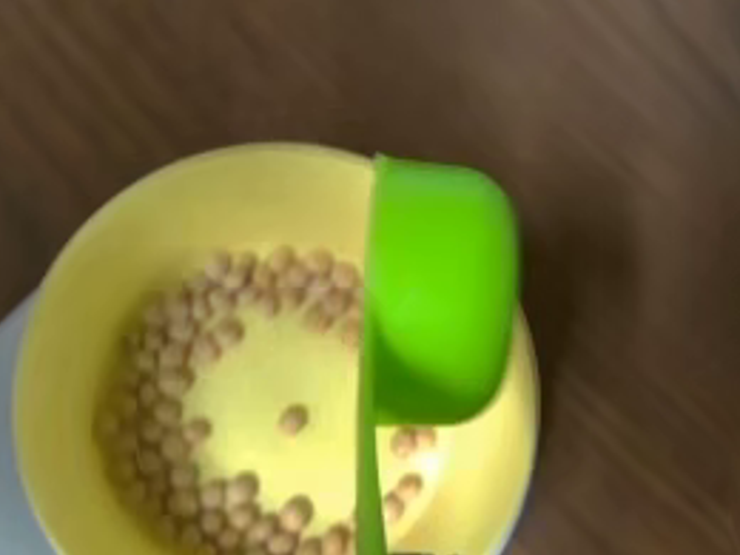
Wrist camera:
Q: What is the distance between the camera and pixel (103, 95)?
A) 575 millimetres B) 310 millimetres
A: B
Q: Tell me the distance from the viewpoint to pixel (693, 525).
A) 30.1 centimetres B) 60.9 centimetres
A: A
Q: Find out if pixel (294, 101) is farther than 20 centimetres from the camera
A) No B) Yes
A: B
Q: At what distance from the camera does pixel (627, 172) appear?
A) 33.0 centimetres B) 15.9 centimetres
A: A
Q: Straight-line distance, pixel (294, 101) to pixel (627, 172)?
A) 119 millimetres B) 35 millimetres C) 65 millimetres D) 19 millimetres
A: A
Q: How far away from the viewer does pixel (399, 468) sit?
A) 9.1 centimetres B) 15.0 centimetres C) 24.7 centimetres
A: C
